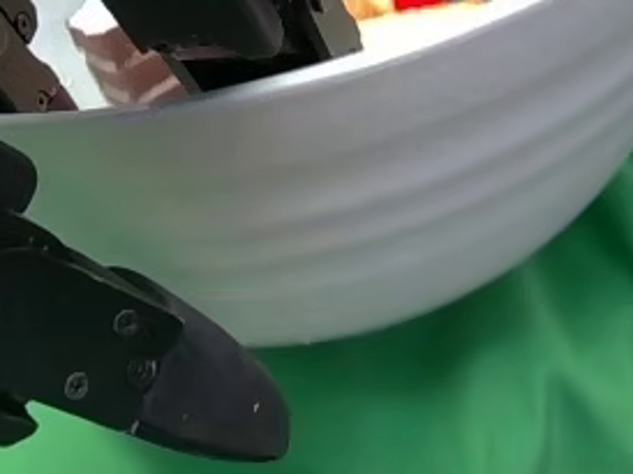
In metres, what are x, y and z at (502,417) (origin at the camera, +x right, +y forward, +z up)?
(0.036, 0.189, -0.035)

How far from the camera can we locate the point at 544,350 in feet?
0.655

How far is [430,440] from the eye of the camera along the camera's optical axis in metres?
0.187

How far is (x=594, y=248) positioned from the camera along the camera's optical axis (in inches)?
8.70

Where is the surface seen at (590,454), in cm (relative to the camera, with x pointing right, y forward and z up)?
(5.2, 18.8, -4.1)

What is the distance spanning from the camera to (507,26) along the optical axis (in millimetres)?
134

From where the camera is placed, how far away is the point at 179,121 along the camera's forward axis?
5.12 inches

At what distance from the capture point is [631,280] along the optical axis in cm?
21.2

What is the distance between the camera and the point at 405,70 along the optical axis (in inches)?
5.11

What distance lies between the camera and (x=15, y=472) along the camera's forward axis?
19.4cm

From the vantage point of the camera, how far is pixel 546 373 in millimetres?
196

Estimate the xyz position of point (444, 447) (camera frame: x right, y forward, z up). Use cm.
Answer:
(2.4, 18.5, -4.0)
